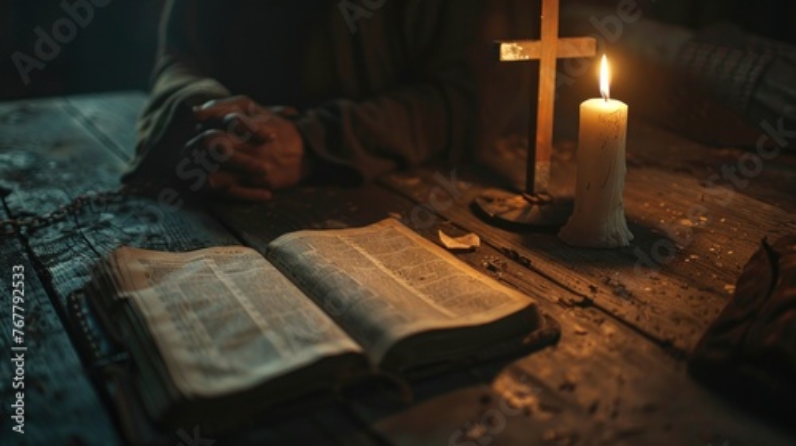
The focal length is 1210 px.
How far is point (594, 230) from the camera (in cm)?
100.0
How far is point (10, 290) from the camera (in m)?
0.953
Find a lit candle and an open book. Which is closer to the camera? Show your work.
Lit candle: at (600, 174), depth ≈ 98.2 cm
Open book: at (300, 317), depth ≈ 83.7 cm
Compare the depths: 83.7 < 98.2
Closer: open book
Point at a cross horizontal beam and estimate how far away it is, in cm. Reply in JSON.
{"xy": [535, 48], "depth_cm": 106.6}
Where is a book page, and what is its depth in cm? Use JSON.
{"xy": [389, 282], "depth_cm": 89.2}
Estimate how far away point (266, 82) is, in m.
1.383
